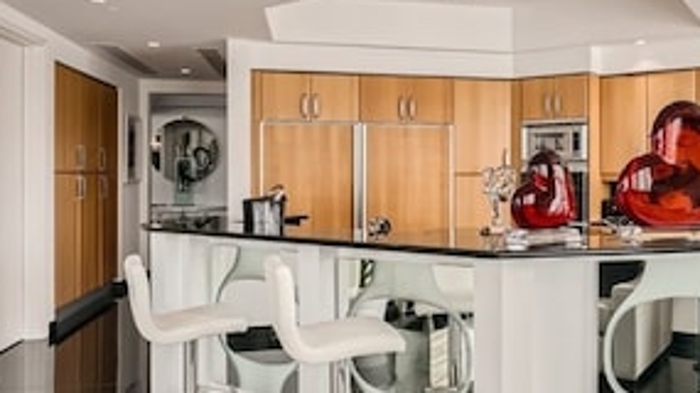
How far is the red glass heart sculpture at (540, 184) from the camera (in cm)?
315.8
